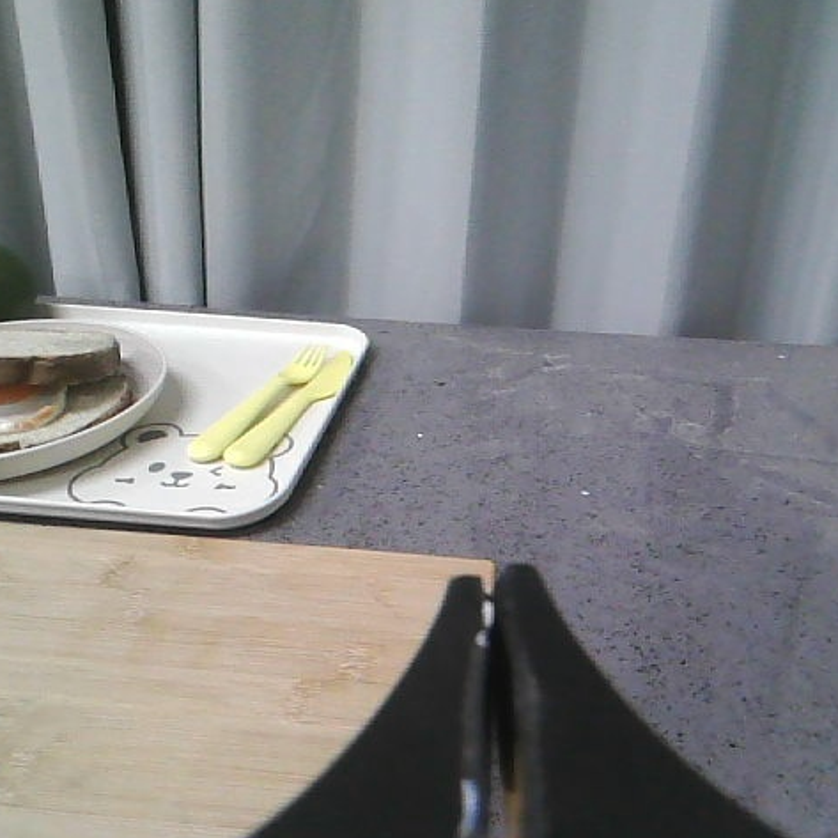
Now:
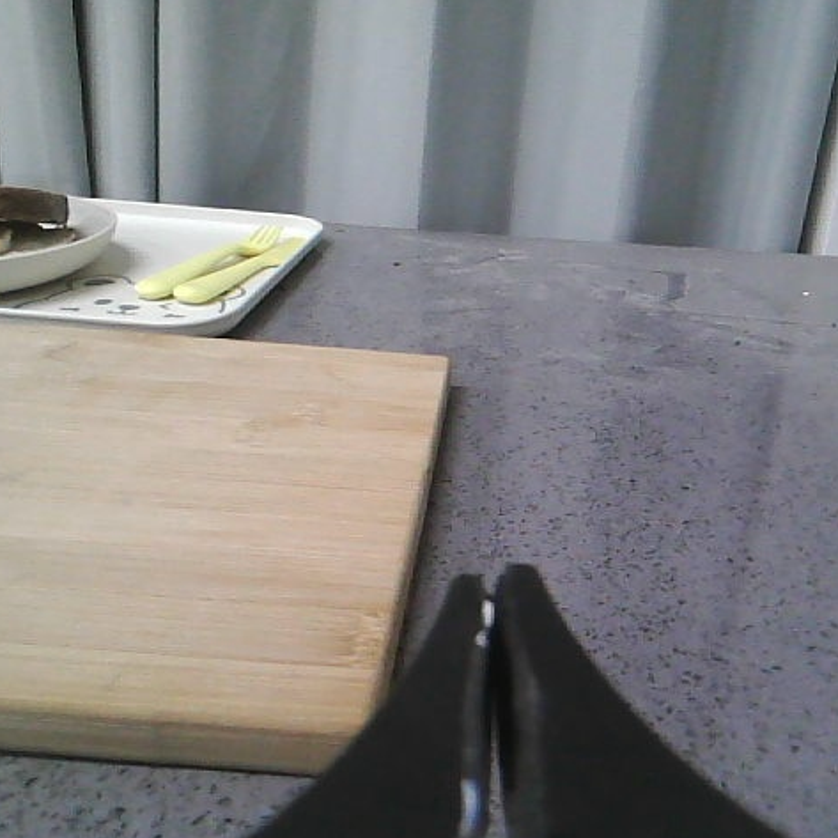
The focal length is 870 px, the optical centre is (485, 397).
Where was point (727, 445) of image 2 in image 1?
[775, 673]
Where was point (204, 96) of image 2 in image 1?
[249, 198]
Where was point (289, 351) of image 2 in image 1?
[337, 561]
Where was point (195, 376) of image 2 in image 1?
[247, 607]
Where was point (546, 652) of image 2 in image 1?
on the gripper
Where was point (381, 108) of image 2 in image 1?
[424, 205]
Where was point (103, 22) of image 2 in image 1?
[148, 130]
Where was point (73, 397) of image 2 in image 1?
[131, 648]
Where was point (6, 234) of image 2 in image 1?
[60, 393]
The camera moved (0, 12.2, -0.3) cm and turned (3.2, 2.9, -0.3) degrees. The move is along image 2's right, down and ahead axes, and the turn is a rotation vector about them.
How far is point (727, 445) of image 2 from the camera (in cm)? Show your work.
Match in image 1: (775, 673)
Lens distortion: small
Without the rotation = (775, 673) rotated by (-3.2, -2.9, 0.3) degrees = (730, 724)
Disparity in y = 724 - 445 = 279 px
Pixels from centre = 724 - 397 = 327 px
Depth = (focal length * move down - pixels from centre * move ahead) / disparity = (870 * 12.2 - 327 * (-0.3)) / 279 = (10614 - (-98.1)) / 279 = 10712.1 / 279 = 38.4 cm
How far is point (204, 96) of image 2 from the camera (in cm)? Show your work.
Match in image 1: (249, 198)
Lens distortion: small
Without the rotation = (249, 198) rotated by (-3.2, -2.9, 0.3) degrees = (205, 245)
Disparity in y = 245 - 96 = 149 px
Pixels from centre = 245 - 397 = -152 px
Depth = (focal length * move down - pixels from centre * move ahead) / disparity = (870 * 12.2 - (-152) * (-0.3)) / 149 = (10614 - 45.6) / 149 = 10568.4 / 149 = 70.9 cm
